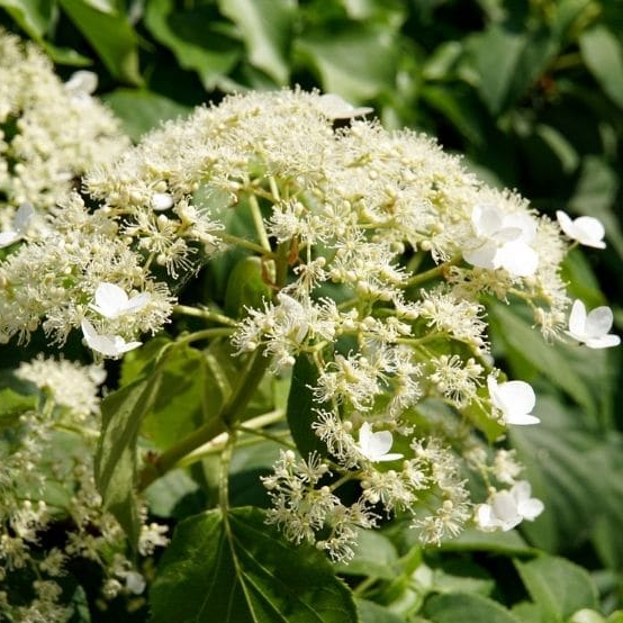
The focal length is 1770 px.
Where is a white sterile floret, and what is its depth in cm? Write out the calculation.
Location: (502, 242)
Endpoints: (472, 219), (536, 267)
Size in the image = sqrt((536 - 472)**2 + (267 - 219)**2) = 80 px
True size ~ 2.5 cm
Depth = focal length * true size / size in the image = 1770 * 2.5 / 80 = 55.3 cm
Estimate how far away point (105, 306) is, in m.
0.539
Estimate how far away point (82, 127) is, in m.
0.709
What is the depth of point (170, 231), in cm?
55.4
